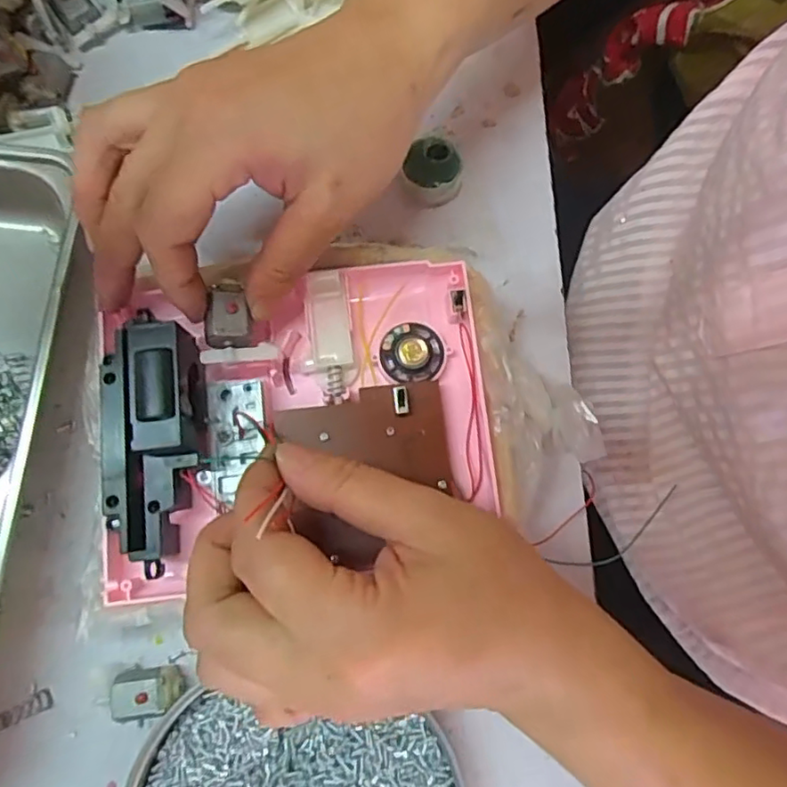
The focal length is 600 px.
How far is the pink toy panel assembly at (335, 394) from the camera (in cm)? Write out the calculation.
Endpoints: (99, 431), (492, 433)
Real size ≈ 16.3 cm
Size in the image = √((492 − 99)² + (433 − 431)²) = 393 px
Distance = focal length × real size ÷ size in the image = 600 × 16.3 ÷ 393 = 24.9 cm
